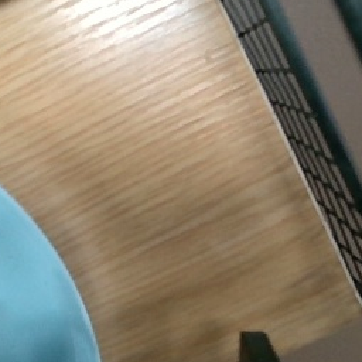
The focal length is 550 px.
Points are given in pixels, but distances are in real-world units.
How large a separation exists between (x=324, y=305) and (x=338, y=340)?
0.195 m

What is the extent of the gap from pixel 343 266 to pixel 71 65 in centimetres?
10.7

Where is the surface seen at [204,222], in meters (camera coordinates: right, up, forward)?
(0.007, -0.013, 0.176)

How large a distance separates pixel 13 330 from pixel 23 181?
47 mm

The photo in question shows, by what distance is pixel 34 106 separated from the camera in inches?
6.60

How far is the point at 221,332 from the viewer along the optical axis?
183 mm

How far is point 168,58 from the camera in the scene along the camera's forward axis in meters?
0.166

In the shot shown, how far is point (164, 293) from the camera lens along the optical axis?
0.180 m

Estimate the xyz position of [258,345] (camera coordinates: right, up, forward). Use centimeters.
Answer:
(1.9, -4.2, 14.3)

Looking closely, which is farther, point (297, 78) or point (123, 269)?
point (123, 269)

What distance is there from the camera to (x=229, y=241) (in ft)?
0.581

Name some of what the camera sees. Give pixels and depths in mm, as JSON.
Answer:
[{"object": "wooden board", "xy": [151, 122], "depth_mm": 169}]

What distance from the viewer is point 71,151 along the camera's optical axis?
0.171 metres

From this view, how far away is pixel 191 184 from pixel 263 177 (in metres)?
0.023

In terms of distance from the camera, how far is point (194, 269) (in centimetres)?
17.9

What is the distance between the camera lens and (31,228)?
0.165 m

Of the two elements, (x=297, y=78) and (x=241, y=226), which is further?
(x=241, y=226)
